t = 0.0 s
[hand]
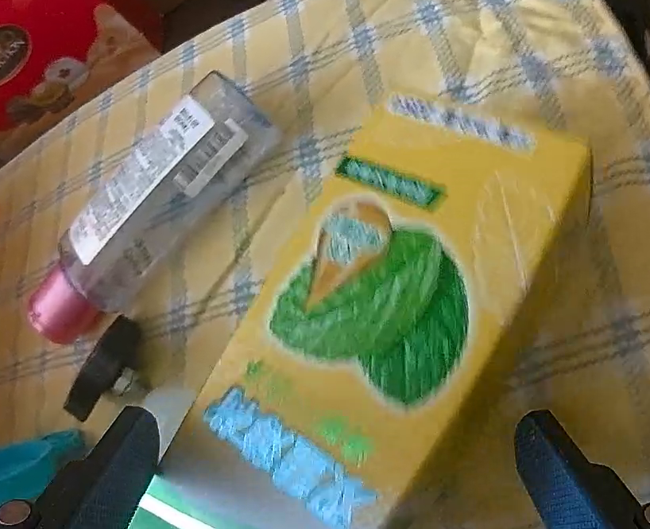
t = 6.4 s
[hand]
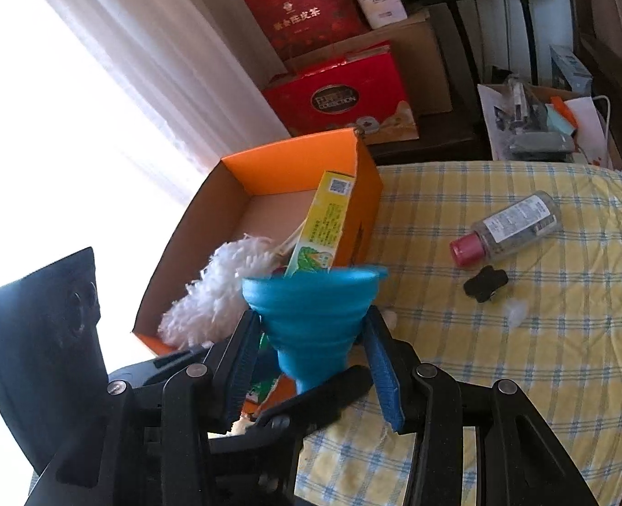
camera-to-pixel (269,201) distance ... 0.445 m
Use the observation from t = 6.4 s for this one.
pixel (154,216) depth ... 0.487 m
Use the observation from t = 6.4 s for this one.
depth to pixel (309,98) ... 0.588 m
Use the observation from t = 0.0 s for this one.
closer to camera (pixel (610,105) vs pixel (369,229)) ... pixel (369,229)
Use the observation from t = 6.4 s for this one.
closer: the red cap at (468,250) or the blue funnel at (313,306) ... the blue funnel
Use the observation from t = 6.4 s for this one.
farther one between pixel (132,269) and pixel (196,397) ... pixel (132,269)
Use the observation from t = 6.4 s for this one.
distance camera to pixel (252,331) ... 0.105 m
